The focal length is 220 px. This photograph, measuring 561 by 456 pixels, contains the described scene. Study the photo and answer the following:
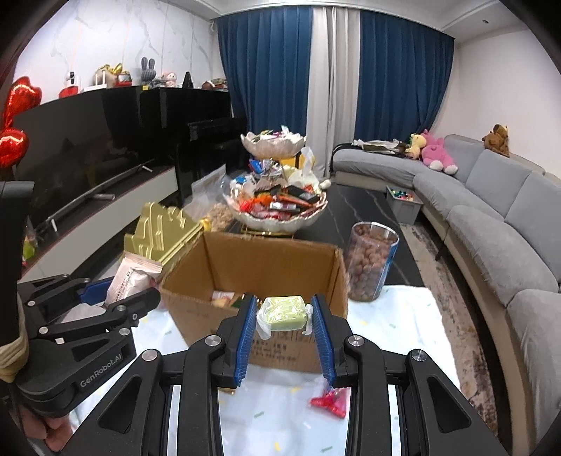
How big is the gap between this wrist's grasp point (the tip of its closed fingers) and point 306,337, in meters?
0.128

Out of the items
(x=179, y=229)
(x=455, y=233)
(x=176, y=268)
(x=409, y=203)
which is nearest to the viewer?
(x=176, y=268)

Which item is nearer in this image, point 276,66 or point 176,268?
point 176,268

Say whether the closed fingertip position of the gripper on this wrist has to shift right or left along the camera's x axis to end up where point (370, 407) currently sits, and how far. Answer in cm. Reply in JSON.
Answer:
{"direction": "right", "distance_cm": 2.3}

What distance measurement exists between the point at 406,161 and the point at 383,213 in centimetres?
137.0

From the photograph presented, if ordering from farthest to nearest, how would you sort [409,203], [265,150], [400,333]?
[409,203] → [265,150] → [400,333]

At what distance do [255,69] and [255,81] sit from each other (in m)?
0.177

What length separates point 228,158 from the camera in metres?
2.103

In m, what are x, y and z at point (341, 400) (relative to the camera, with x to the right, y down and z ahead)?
(0.083, 0.228, 0.241)

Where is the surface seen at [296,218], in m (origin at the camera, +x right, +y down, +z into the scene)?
(0.029, -0.053, 0.496)

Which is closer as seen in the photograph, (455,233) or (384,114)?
(455,233)

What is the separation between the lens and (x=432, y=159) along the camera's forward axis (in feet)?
5.648

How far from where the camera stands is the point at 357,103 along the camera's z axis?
2081mm

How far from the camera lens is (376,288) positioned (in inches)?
16.08

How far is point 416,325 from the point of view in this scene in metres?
0.357

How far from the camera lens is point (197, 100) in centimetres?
176.5

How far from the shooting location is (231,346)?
0.073m

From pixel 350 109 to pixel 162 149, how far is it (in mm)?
2099

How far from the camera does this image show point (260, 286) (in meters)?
0.402

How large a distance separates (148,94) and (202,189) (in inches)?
59.55

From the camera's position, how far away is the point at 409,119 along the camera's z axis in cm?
199.0

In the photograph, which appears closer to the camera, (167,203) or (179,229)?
(179,229)

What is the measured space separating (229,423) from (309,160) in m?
0.830

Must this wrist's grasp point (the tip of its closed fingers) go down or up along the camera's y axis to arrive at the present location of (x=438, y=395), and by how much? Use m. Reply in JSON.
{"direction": "down", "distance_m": 0.017}

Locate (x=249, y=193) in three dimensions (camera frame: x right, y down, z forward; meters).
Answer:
(-0.108, -0.150, 0.660)

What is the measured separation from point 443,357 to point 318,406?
10.16 inches

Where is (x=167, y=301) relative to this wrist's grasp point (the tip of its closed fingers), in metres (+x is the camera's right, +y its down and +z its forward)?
(-0.153, 0.042, 0.117)
